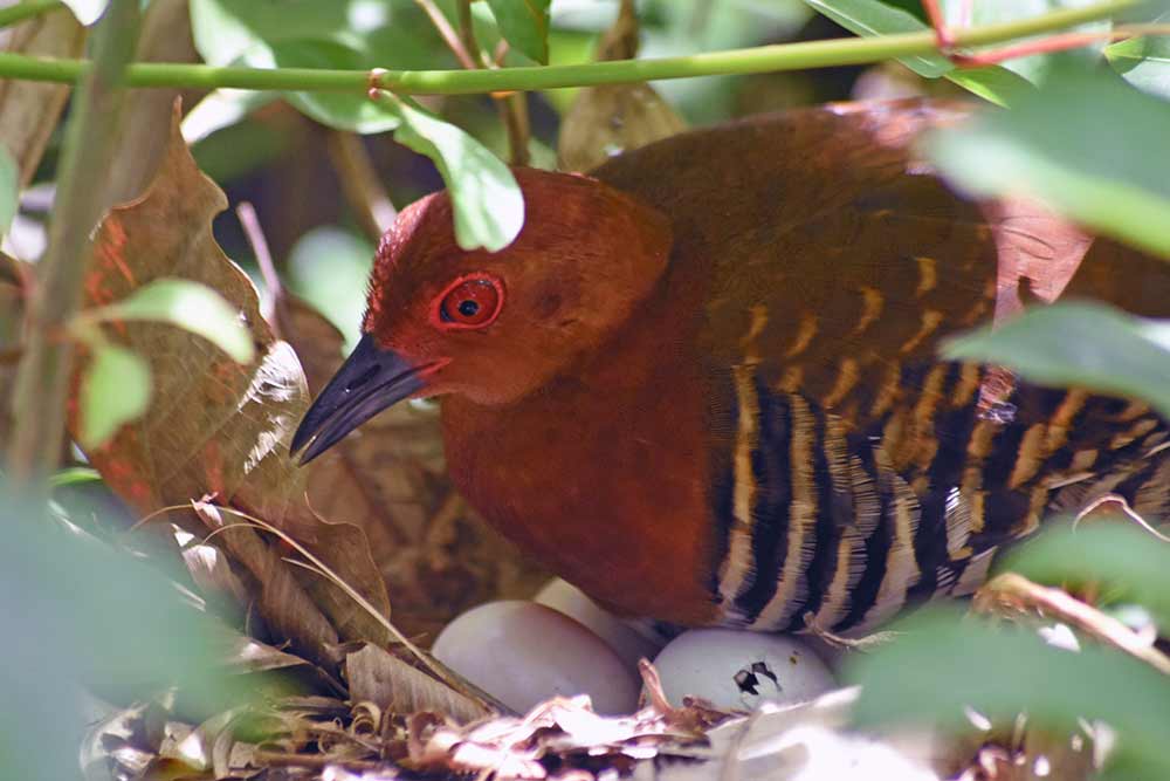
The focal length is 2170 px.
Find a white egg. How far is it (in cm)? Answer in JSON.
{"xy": [535, 657], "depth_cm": 33.4}
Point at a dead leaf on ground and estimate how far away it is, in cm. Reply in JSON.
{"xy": [220, 410], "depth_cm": 31.8}
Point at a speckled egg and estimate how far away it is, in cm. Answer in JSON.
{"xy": [741, 669], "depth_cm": 32.4}
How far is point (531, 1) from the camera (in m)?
0.321
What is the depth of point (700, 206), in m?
0.348
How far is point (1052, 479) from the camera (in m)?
0.324
